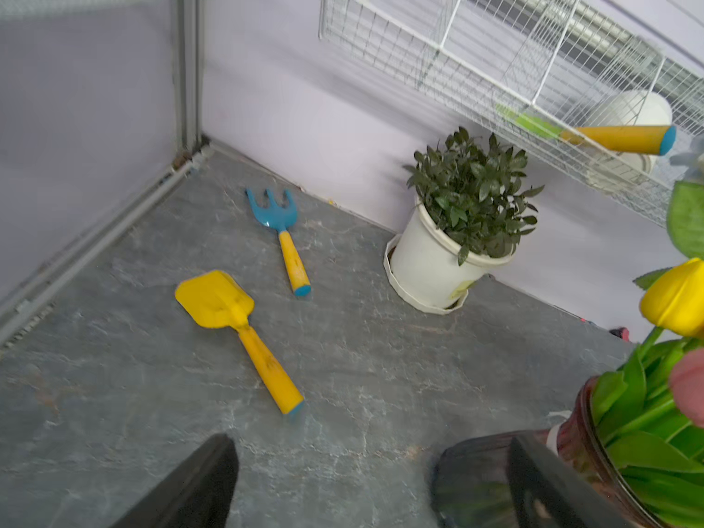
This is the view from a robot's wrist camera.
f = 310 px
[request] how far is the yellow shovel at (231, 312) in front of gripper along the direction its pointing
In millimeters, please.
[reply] That'd be 238 millimeters.
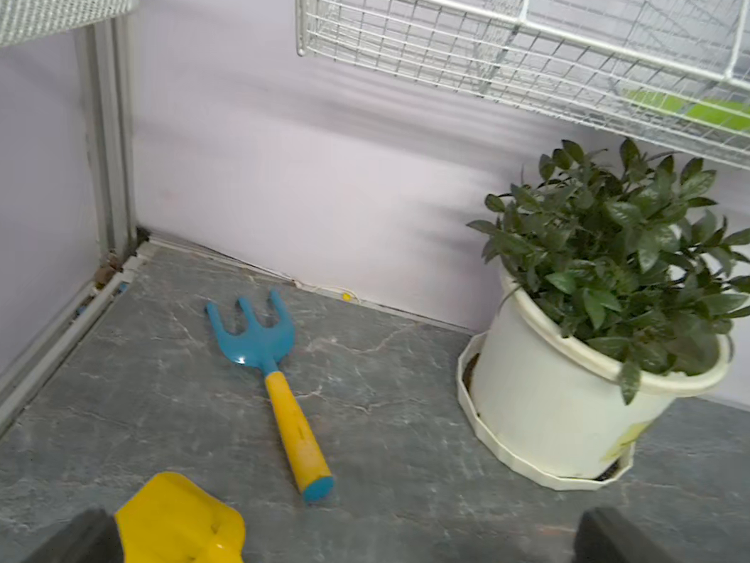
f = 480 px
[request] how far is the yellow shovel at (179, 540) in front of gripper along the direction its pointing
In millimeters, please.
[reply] That'd be 128 millimeters.
